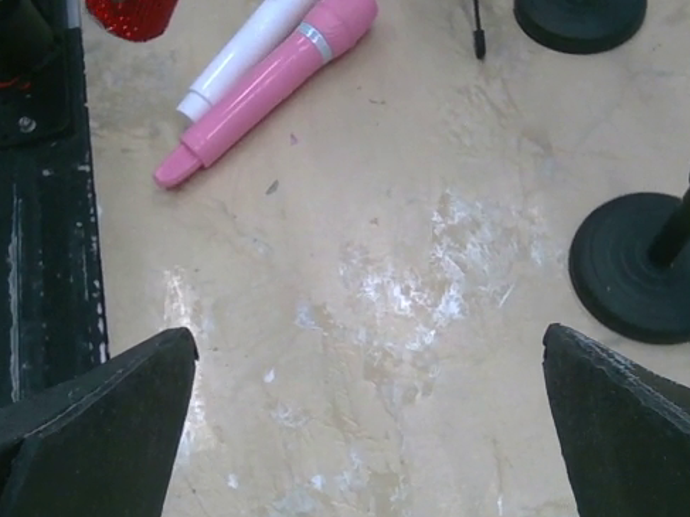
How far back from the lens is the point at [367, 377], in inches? It's roughly 16.0 in from the lens.
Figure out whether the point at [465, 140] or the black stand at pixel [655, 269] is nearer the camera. The black stand at pixel [655, 269] is closer to the camera.
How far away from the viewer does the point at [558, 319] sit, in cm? About 40.6 cm.
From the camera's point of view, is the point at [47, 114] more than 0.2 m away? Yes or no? yes
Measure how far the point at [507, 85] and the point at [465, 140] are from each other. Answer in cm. Around 6.5 cm, point to point.
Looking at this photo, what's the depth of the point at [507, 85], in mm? It's about 498 mm away.
